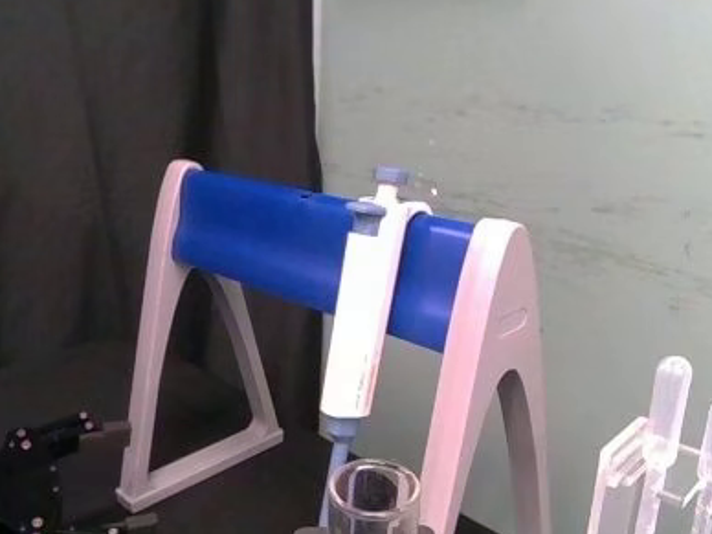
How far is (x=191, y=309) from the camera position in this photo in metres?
1.010

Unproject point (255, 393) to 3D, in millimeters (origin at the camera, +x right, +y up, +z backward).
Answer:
(-93, -118, -662)

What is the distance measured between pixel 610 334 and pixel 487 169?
0.760 ft

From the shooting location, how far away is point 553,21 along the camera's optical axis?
766mm

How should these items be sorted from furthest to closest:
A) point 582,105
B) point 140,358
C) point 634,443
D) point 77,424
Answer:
point 582,105 > point 140,358 > point 77,424 > point 634,443

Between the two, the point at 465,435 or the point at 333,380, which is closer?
the point at 465,435

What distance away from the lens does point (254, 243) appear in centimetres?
49.1

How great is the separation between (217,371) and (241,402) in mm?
298

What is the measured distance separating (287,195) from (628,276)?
1.459ft

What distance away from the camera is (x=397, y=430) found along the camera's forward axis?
1063mm

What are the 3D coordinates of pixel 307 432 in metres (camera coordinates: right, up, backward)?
(-0.049, -0.166, -0.713)

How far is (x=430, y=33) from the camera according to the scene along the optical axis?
0.870m

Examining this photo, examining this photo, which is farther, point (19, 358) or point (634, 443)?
point (19, 358)

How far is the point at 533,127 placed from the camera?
80.7 cm

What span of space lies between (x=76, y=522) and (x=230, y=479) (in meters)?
0.134

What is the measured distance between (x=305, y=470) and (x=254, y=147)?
48.1 cm

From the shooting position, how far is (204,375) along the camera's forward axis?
83.4 cm

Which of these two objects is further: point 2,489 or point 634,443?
point 2,489

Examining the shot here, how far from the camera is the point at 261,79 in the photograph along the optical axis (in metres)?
0.951

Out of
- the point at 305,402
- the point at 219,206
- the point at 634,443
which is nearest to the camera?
the point at 634,443

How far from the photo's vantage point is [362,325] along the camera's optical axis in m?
0.391

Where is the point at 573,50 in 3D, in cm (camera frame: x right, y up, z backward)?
(21.8, 21.8, -75.7)

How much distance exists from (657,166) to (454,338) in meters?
0.444
